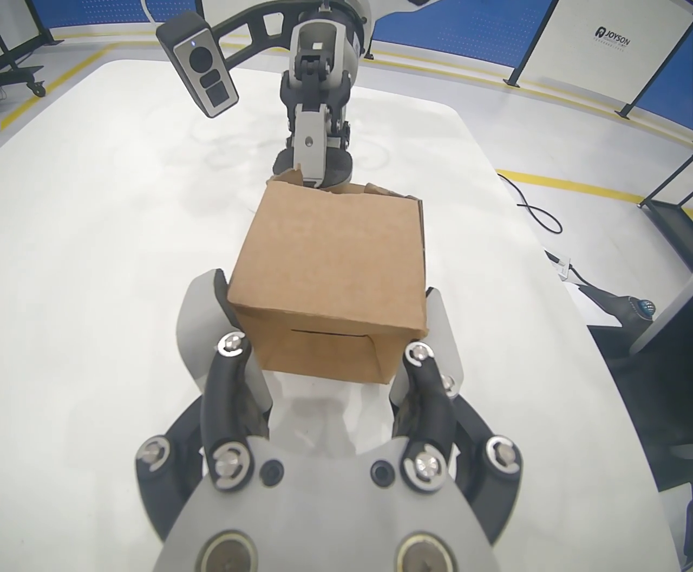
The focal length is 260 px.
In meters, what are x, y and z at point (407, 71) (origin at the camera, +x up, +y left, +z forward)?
(1.995, -0.696, 2.262)

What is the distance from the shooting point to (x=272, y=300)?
9.8 cm

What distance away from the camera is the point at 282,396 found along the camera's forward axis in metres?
0.156

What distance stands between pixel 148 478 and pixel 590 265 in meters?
1.674

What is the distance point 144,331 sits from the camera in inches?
6.50

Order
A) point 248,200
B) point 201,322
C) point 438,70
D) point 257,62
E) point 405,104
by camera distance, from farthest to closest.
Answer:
point 438,70, point 257,62, point 405,104, point 248,200, point 201,322

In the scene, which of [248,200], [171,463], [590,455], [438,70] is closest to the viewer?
[171,463]

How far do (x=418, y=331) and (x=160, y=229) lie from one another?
219mm

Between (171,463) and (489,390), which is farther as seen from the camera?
(489,390)

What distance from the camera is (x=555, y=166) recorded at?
160.9 cm

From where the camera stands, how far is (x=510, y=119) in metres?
1.921

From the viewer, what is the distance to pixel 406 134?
363mm

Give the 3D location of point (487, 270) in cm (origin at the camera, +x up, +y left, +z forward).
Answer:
(1.9, -14.7, 24.0)

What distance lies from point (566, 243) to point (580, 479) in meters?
1.488

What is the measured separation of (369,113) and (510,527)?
473mm

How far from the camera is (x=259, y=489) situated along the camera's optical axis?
0.055 metres

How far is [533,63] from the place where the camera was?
7.587 feet

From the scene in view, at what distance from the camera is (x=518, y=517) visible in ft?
0.445

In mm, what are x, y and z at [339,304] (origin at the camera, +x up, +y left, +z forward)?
(-5, -3, 100)

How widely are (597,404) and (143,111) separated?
1.806 feet

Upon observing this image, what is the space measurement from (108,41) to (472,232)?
3586mm

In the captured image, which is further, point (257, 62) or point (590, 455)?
point (257, 62)

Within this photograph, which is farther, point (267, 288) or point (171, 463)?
point (267, 288)
